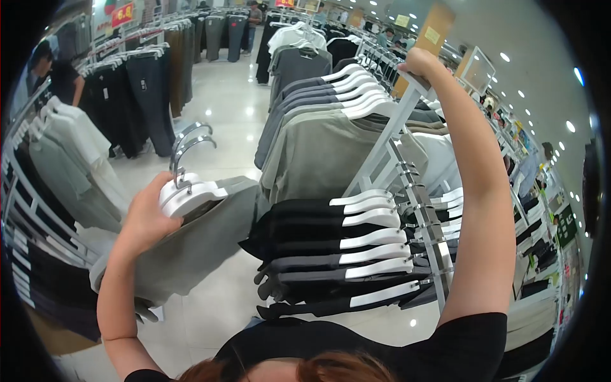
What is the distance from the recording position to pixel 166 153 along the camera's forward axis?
1780 millimetres

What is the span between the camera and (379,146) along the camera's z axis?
1.403 ft

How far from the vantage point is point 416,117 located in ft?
2.00

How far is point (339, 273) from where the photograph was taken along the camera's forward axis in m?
0.36

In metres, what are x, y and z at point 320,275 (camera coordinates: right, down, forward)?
(0.042, 0.176, 0.366)

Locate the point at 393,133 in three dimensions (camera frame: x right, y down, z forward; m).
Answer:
(0.204, -0.118, 0.376)

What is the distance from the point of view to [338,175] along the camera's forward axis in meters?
0.58

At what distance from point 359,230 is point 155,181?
399 millimetres

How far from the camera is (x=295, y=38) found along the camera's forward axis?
1390 mm

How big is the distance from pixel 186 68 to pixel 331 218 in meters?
2.13

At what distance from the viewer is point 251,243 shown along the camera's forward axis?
544mm

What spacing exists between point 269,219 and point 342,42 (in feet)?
7.08

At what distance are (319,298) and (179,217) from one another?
56.0 cm

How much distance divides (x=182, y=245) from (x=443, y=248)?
46.7 centimetres

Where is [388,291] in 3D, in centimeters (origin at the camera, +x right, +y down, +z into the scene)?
(16.2, 18.7, 29.2)

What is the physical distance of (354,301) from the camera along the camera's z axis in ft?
1.03

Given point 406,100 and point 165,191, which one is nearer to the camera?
point 165,191

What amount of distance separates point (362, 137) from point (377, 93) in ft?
0.40

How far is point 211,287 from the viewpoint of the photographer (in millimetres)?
1079
